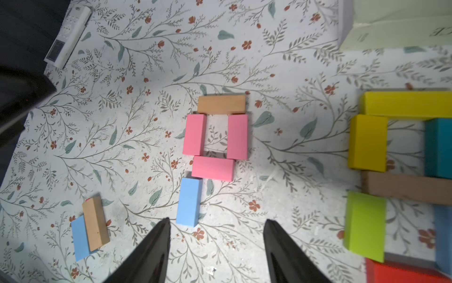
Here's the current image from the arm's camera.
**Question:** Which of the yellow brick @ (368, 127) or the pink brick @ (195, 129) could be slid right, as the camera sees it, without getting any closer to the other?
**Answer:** The yellow brick.

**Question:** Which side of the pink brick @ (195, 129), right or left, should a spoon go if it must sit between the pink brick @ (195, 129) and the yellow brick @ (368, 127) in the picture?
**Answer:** Right.

